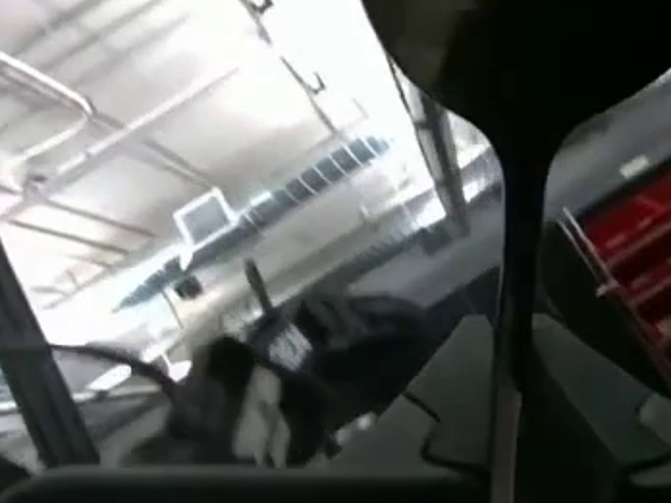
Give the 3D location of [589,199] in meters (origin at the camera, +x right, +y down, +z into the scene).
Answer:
(1.682, -0.344, 3.924)

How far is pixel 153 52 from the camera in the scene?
3.356 metres

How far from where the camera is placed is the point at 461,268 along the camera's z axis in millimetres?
4748

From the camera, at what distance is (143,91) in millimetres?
3581

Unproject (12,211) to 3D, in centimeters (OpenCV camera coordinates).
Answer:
(-188.2, -24.6, 407.0)

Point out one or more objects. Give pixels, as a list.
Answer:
- dark spoon (502, 249)

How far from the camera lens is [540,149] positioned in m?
0.084

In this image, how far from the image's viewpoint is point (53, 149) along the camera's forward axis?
374.8cm

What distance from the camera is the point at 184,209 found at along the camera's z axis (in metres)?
4.666

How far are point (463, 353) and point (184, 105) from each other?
12.708 feet

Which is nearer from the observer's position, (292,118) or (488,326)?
(488,326)

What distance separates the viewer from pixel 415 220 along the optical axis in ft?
16.079

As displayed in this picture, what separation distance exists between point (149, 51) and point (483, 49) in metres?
3.531

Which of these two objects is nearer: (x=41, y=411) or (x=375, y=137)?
(x=41, y=411)

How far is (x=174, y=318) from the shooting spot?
192.34 inches

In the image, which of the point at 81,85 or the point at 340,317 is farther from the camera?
the point at 81,85

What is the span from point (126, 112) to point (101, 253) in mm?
1409

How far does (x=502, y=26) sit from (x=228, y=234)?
4.804 m
